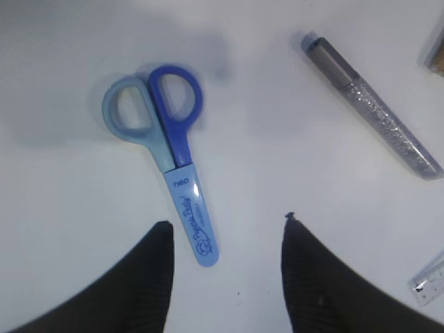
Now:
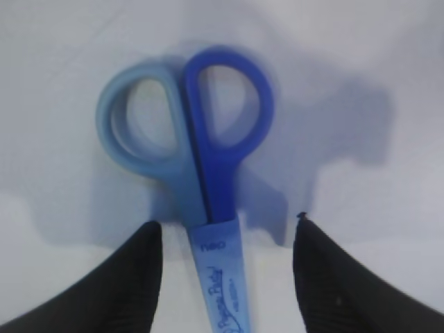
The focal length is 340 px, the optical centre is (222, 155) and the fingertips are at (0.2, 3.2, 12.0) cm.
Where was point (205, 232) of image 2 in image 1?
[174, 174]
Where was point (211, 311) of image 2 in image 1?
[187, 228]
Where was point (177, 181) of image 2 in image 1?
[154, 144]
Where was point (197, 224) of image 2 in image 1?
[169, 169]
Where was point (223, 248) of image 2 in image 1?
[187, 182]
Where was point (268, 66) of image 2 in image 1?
[196, 72]
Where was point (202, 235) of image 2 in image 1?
[173, 176]
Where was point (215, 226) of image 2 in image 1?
[180, 169]
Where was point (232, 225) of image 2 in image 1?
[191, 167]
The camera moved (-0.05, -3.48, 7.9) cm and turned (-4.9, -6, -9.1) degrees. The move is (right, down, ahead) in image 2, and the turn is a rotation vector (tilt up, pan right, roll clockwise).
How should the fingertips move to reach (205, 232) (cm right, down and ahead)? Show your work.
In image 1: (174, 174)
Lens distortion: small
With the camera's turn undone = (174, 174) rotated by (4.9, 6, 9.1) degrees = (210, 140)
Disparity in y = 140 − 232 = -92 px
Pixels from centre = 140 − 155 = -15 px
Depth = (focal length × move down − pixels from centre × move ahead) / disparity = (340 × (-3.48) − (-15) × 7.9) / (-92) = (-1183.2 − (-118.5)) / (-92) = -1064.7 / (-92) = 11.6 cm
Right of the camera = (x − centre x) × depth / focal length = (205 − 222) × 11.6 / 340 = -0.6 cm
Down from the camera = (y − centre y) × depth / focal length = (232 − 155) × 11.6 / 340 = 2.6 cm
From the fingertips = (right, down, depth) − fingertips = (-0.6, 2.6, 11.6) − (0.2, 3.2, 12.0) = (-0.8, -0.6, -0.4) cm
Between the fingers? yes
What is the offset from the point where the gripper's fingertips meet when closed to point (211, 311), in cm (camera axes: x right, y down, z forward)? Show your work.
In image 1: (187, 228)
Lens distortion: small
With the camera's turn undone = (187, 228) rotated by (4.9, 6, 9.1) degrees = (214, 194)
Disparity in y = 194 − 311 = -117 px
Pixels from centre = 194 − 155 = 39 px
Depth = (focal length × move down − pixels from centre × move ahead) / disparity = (340 × (-3.48) − 39 × 7.9) / (-117) = (-1183.2 − 308.1) / (-117) = -1491.3 / (-117) = 12.7 cm
Right of the camera = (x − centre x) × depth / focal length = (211 − 222) × 12.7 / 340 = -0.4 cm
Down from the camera = (y − centre y) × depth / focal length = (311 − 155) × 12.7 / 340 = 5.8 cm
From the fingertips = (right, down, depth) − fingertips = (-0.4, 5.8, 12.7) − (0.2, 3.2, 12.0) = (-0.6, 2.6, 0.7) cm
Between the fingers? no
